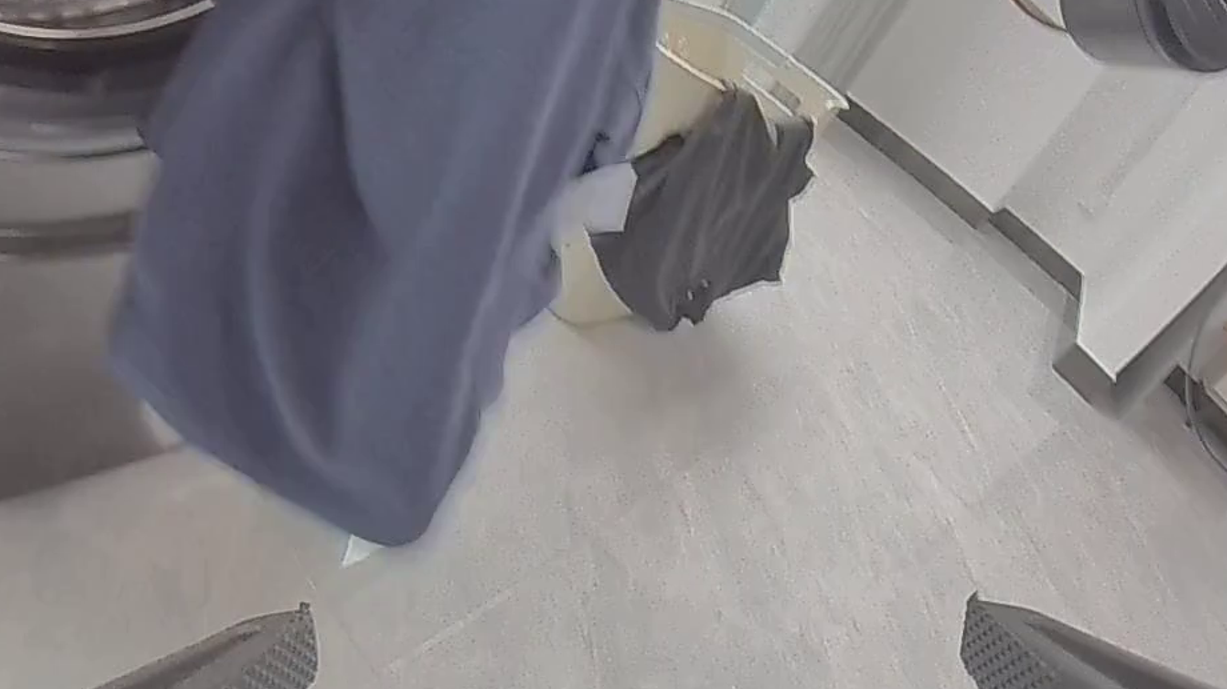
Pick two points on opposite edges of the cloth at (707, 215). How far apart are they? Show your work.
True size ≈ 25.1 cm
Endpoints: (649, 324), (763, 113)
Size in the image = √((763 - 649)² + (324 - 113)²) = 240 px
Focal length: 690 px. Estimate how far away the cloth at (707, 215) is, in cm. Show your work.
Distance from the camera = focal length · true size / size in the image = 690 · 25.1 / 240 = 72.2 cm
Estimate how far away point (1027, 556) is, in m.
0.917
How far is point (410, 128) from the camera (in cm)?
19.0
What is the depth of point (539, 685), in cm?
48.1
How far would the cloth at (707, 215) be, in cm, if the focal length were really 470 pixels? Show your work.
Distance from the camera = focal length · true size / size in the image = 470 · 25.1 / 240 = 49.2 cm
